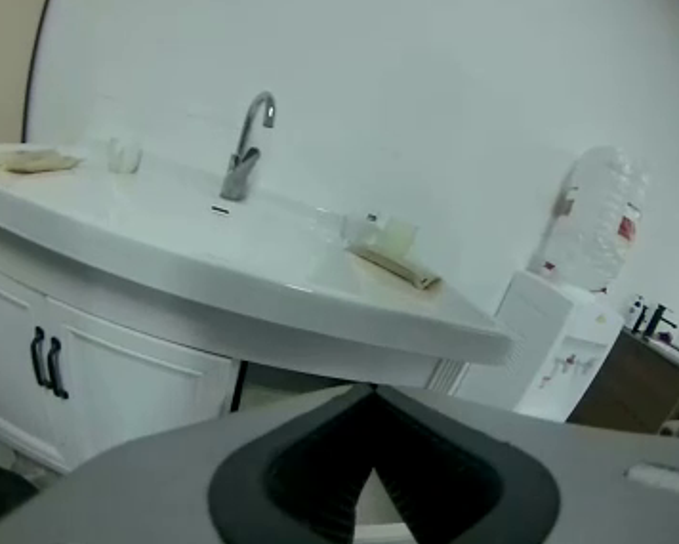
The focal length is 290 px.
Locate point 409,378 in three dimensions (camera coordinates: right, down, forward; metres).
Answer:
(0.102, 0.163, 0.415)

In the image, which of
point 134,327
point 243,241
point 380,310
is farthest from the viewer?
point 243,241

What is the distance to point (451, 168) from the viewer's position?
75.7 centimetres

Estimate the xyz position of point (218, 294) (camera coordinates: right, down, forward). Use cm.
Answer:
(-12.5, 2.4, 28.9)

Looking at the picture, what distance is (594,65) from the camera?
65.5 centimetres

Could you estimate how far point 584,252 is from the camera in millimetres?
686

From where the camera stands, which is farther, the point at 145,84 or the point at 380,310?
the point at 145,84

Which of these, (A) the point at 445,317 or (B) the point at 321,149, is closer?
(A) the point at 445,317

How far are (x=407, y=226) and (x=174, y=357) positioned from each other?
554 mm

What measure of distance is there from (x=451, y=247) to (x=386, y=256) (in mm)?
355

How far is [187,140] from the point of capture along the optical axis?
2.222 ft

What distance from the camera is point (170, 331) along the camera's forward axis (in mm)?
347

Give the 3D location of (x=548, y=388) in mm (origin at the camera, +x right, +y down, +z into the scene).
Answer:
(640, 378, 739)

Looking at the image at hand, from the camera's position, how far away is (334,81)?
65.8 centimetres

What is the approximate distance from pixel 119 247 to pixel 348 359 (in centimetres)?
30.4

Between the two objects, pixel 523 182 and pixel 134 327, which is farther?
pixel 523 182

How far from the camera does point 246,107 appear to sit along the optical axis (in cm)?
66.5

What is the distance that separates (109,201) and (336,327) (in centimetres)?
46.3

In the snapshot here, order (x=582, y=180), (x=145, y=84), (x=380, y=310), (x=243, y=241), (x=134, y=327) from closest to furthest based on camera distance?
1. (x=380, y=310)
2. (x=134, y=327)
3. (x=243, y=241)
4. (x=145, y=84)
5. (x=582, y=180)

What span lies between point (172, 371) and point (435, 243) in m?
0.732

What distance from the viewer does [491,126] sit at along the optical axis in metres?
0.721

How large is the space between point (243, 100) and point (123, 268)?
1.910ft

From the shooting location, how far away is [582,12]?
0.584 m
